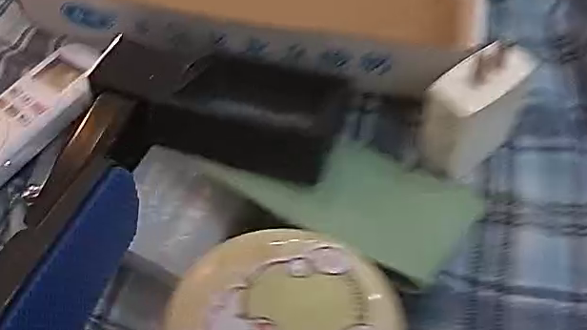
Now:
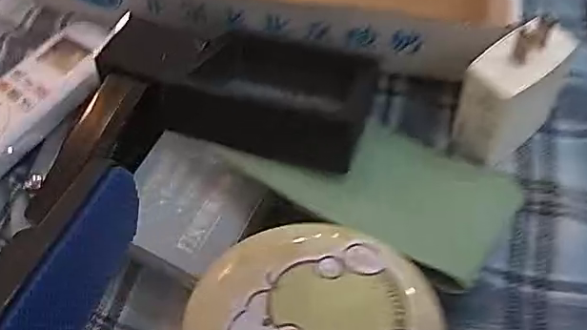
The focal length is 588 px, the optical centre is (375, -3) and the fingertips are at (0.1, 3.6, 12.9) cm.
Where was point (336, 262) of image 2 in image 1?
[305, 263]
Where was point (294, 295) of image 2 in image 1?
[268, 291]
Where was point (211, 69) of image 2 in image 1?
[194, 88]
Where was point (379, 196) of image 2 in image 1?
[348, 206]
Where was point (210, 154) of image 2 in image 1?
[193, 166]
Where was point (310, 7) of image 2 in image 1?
[287, 30]
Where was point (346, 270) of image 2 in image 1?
[314, 270]
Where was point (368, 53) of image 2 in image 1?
[340, 74]
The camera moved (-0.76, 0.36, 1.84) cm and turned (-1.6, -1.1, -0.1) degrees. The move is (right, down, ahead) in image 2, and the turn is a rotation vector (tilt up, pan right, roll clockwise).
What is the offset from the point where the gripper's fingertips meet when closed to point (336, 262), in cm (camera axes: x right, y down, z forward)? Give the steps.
In image 1: (305, 263)
Lens distortion: too large to triangulate
Depth ≈ 14.7 cm
Right of the camera ≈ -1.1 cm
Down from the camera ≈ 7.2 cm
From the fingertips = (right, down, depth) − fingertips = (-1.1, 7.2, 14.7) − (0.1, 3.6, 12.9) = (-1.2, 3.6, 1.8) cm
Would closing now pinch that exact spot? no
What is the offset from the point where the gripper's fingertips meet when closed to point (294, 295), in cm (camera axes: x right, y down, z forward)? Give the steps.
In image 1: (268, 291)
Lens distortion: too large to triangulate
Depth ≈ 13.8 cm
Right of the camera ≈ -2.1 cm
Down from the camera ≈ 7.8 cm
From the fingertips = (right, down, depth) − fingertips = (-2.1, 7.8, 13.8) − (0.1, 3.6, 12.9) = (-2.2, 4.2, 0.9) cm
Would closing now pinch that exact spot? no
